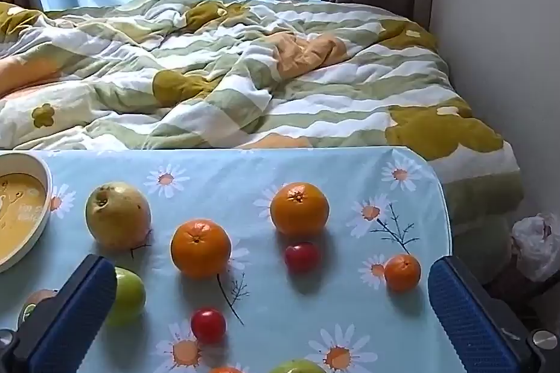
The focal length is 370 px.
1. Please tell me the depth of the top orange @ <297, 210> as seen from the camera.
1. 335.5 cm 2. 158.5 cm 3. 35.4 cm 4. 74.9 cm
3. 35.4 cm
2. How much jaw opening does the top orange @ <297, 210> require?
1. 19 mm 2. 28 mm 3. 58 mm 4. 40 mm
3. 58 mm
